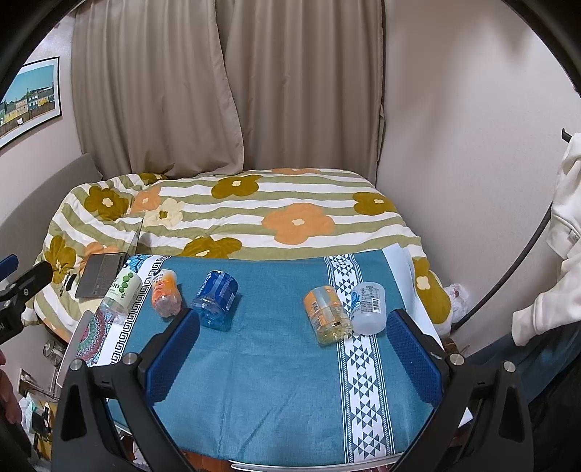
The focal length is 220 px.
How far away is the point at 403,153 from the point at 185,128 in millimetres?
1308

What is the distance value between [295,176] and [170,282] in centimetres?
97.5

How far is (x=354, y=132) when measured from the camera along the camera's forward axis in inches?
51.08

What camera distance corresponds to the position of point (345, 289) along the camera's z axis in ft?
1.387

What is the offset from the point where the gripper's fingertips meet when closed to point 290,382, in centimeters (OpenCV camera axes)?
(-0.2, 16.3, 15.7)

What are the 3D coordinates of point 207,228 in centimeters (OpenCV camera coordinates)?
(-35.3, -8.0, 89.5)

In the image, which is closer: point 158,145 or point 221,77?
point 221,77

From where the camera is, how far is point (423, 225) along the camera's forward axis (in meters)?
0.938

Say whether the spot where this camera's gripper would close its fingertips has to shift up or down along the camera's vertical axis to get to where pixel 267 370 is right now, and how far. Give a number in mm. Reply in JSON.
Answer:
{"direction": "down", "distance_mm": 151}

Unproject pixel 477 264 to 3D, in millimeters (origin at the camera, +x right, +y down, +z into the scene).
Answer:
(667, 60, 589)

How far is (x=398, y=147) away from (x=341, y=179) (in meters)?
0.395

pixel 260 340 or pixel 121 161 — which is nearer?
pixel 260 340

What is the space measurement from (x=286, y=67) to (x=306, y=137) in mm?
493

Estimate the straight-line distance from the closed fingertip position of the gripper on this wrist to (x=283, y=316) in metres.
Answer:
0.263

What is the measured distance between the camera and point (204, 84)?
0.963 meters

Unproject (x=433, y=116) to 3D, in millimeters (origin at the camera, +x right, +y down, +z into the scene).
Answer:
(632, -579, 708)

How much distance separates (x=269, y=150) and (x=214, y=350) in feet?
4.295

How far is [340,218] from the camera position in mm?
919

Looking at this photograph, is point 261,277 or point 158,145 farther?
point 158,145

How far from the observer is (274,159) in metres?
1.401

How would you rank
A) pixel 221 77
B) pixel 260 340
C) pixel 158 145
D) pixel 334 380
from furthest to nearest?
pixel 158 145 > pixel 221 77 > pixel 260 340 > pixel 334 380

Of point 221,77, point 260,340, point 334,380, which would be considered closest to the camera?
point 334,380

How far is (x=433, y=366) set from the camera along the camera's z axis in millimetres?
64

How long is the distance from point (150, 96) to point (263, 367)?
1.595 metres

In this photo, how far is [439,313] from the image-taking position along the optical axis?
0.505 meters

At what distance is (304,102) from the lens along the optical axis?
1.158m

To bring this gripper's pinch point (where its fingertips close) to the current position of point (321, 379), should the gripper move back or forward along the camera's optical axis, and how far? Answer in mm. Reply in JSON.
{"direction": "forward", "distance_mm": 159}
